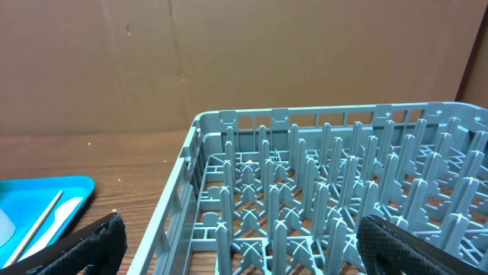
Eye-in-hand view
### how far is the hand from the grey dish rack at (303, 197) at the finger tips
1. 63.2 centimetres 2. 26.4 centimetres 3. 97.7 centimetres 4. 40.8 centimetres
2

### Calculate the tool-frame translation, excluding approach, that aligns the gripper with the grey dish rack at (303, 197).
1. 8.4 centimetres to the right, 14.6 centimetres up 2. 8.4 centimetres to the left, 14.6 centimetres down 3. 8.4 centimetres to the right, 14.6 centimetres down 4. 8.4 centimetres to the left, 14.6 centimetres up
3

